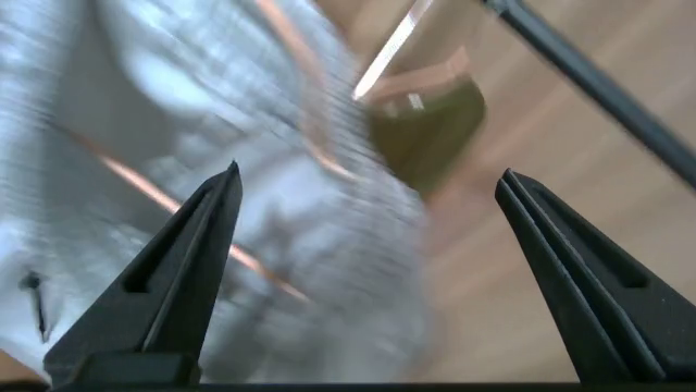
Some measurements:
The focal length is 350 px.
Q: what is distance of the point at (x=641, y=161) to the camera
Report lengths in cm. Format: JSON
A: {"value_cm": 55.2}
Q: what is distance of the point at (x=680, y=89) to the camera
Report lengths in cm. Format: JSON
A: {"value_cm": 48.3}
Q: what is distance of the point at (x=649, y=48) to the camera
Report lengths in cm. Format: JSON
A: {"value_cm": 47.4}
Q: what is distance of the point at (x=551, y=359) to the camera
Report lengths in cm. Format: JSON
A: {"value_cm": 82.0}
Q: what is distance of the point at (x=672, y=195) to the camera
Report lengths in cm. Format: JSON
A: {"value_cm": 55.2}
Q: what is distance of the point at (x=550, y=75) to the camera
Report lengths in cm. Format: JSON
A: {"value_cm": 55.4}
